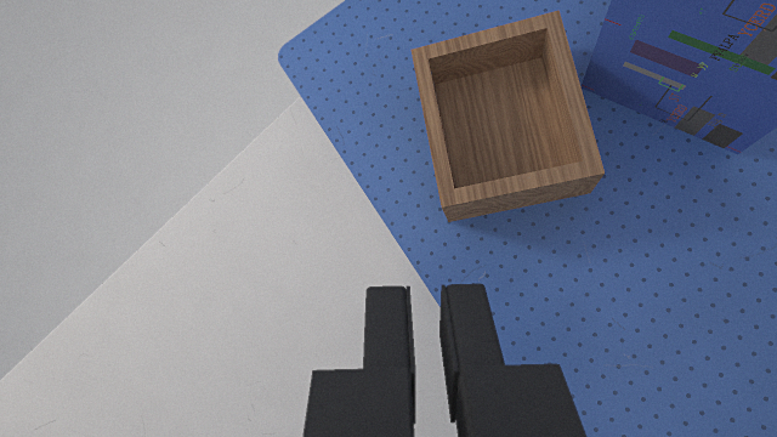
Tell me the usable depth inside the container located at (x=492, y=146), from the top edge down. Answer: 28 millimeters
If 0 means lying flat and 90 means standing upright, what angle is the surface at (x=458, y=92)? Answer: 0 deg
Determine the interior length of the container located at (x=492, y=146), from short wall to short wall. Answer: 69 millimeters
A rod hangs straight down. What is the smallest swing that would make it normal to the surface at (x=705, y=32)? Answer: 90 deg
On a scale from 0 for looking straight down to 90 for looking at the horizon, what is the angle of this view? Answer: 17 deg
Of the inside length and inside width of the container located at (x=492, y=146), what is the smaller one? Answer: 58 millimeters
